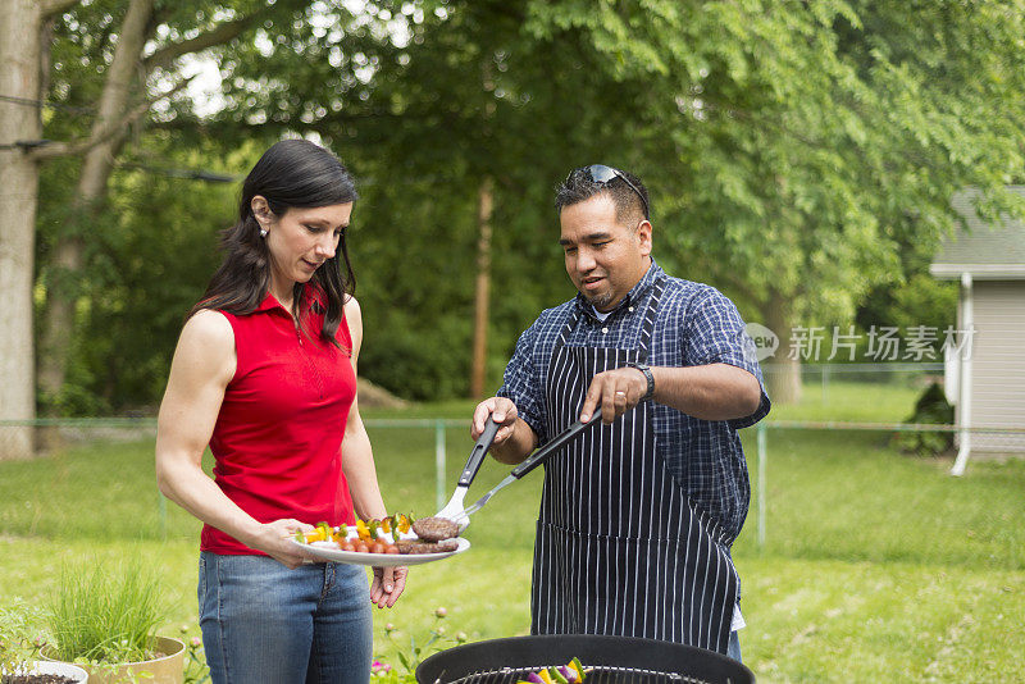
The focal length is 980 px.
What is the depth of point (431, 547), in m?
1.79
